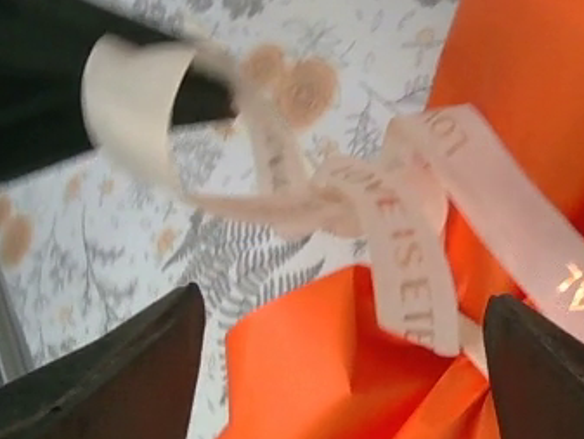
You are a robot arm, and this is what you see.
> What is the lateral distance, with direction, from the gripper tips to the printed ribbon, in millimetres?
right 33 millimetres
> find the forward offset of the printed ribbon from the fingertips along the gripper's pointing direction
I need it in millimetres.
91 millimetres
